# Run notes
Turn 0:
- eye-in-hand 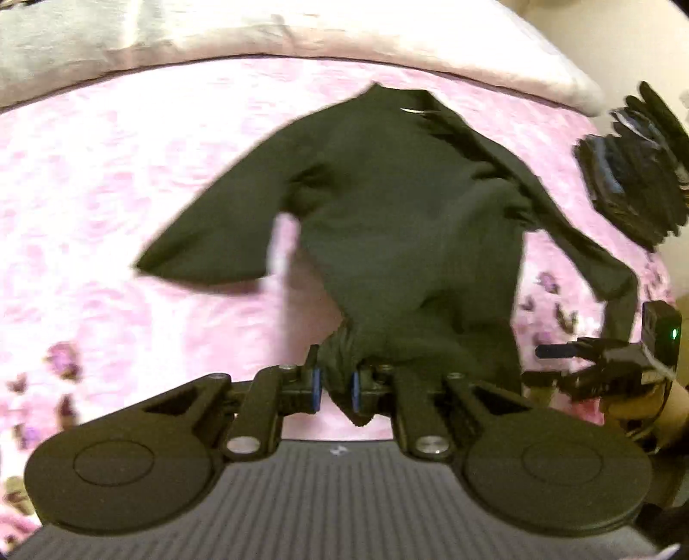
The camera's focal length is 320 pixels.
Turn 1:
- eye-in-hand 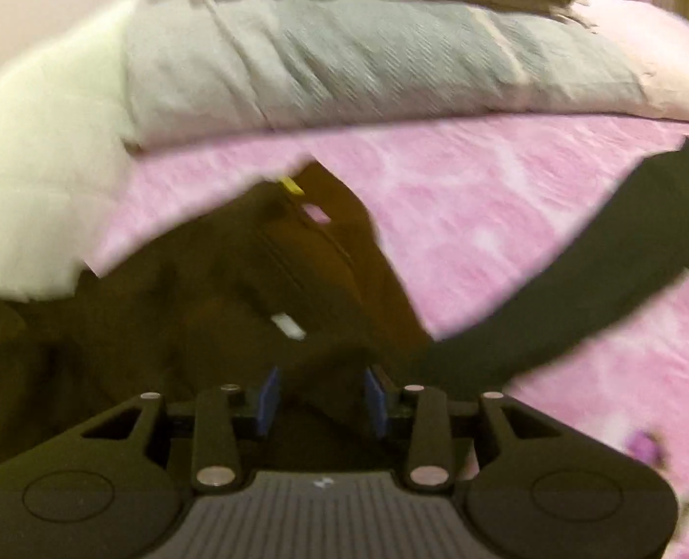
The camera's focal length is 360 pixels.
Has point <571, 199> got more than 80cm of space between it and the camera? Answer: No
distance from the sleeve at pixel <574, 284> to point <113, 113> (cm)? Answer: 61.6cm
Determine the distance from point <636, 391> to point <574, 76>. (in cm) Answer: 43.3cm
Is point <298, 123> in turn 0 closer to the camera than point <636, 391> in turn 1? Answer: No
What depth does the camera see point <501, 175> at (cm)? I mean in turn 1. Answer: 34.8cm
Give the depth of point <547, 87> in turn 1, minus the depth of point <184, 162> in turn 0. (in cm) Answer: 8.7cm
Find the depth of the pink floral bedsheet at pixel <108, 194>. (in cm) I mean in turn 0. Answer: 27.0cm
